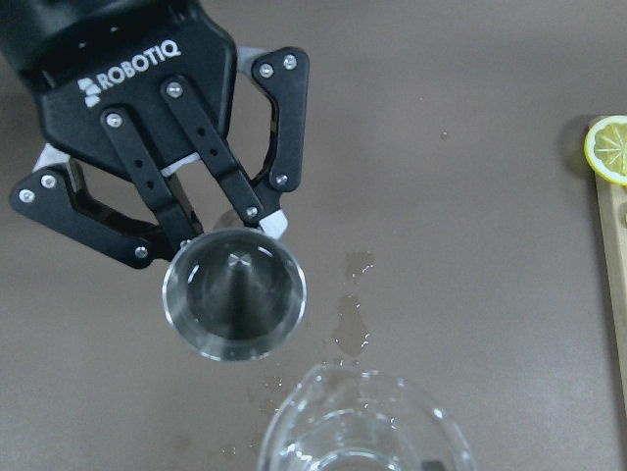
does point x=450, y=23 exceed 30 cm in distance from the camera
yes

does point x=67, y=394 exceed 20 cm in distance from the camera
yes

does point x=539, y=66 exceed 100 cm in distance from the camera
no

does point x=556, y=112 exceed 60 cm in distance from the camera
no

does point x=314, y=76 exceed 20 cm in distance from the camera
yes

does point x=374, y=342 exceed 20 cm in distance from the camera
yes

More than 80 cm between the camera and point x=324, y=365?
no

